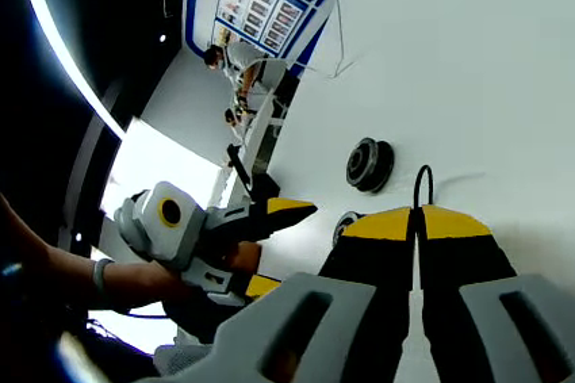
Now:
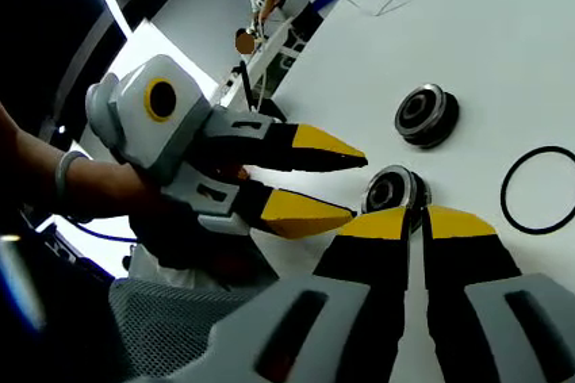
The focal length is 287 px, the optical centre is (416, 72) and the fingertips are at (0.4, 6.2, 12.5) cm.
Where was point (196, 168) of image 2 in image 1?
[203, 260]
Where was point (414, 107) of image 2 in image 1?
[355, 160]
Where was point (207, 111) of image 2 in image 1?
[203, 215]
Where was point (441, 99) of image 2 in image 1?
[374, 149]
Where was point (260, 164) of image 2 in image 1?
[249, 239]
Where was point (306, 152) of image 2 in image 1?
[281, 215]
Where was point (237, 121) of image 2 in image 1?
[227, 212]
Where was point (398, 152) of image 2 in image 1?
[354, 199]
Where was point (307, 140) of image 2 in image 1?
[280, 205]
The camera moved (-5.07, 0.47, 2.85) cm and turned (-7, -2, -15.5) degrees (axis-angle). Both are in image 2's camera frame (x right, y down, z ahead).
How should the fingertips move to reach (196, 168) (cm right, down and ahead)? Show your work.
Same point in image 1: (203, 260)
Lens distortion: too large to triangulate
Estimated depth ≈ 14.0 cm
Right of the camera ≈ -14.5 cm
Down from the camera ≈ 6.3 cm
From the fingertips = (right, down, depth) - fingertips = (-14.5, 6.3, 14.0) - (0.4, 6.2, 12.5) = (-14.9, 0.1, 1.5) cm
Between the fingers? no
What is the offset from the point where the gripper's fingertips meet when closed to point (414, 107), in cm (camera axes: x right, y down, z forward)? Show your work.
Same point in image 1: (355, 160)
Lens distortion: too large to triangulate
Estimated depth ≈ 19.4 cm
Right of the camera = (x - centre x) * depth / focal length = (414 - 416) * 19.4 / 287 = -0.1 cm
Down from the camera = (y - centre y) * depth / focal length = (107 - 72) * 19.4 / 287 = 2.4 cm
From the fingertips = (right, down, depth) - fingertips = (-0.1, 2.4, 19.4) - (0.4, 6.2, 12.5) = (-0.5, -3.8, 6.9) cm
Between the fingers? no
